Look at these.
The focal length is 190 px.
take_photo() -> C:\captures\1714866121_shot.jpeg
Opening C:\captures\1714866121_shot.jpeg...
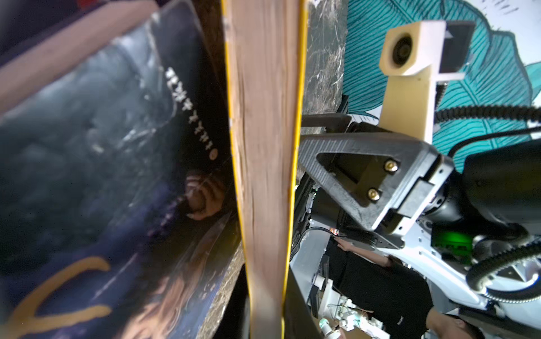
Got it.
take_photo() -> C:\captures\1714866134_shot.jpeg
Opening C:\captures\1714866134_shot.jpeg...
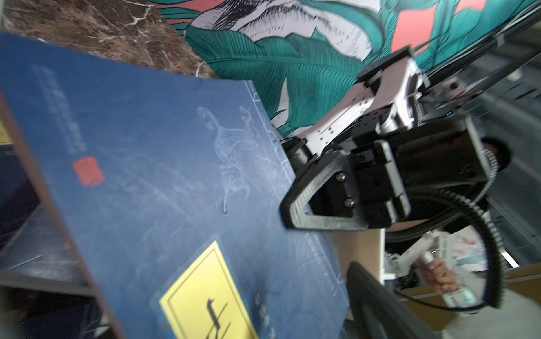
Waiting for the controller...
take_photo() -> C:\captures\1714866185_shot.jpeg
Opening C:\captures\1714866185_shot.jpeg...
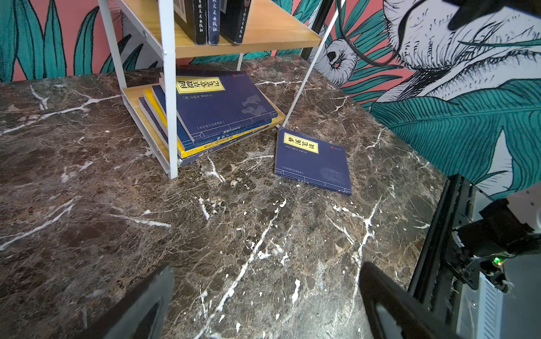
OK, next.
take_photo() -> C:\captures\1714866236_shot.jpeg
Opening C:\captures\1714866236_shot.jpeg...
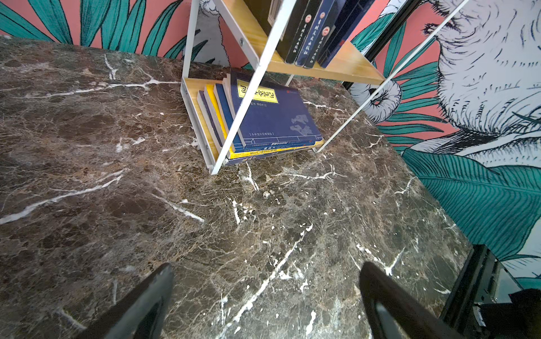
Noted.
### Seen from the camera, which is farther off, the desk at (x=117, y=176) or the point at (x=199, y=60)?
the point at (x=199, y=60)

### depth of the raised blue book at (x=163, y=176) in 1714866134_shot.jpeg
roughly 8.3 centimeters

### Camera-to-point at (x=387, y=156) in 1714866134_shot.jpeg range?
roughly 15.4 centimeters

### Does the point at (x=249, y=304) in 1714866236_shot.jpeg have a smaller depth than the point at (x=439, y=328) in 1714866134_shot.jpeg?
yep

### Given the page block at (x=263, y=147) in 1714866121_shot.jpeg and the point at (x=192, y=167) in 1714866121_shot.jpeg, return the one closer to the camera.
the page block at (x=263, y=147) in 1714866121_shot.jpeg

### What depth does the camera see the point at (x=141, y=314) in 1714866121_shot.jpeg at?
roughly 7.9 centimeters

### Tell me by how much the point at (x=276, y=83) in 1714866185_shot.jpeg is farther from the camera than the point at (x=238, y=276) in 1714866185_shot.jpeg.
roughly 35.8 centimeters

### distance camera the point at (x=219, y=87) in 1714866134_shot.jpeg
roughly 13.6 centimeters

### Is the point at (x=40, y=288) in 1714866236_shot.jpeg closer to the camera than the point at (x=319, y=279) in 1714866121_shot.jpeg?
yep

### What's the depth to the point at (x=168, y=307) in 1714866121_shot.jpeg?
roughly 9.3 centimeters

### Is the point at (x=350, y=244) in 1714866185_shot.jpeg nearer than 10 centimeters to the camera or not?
nope

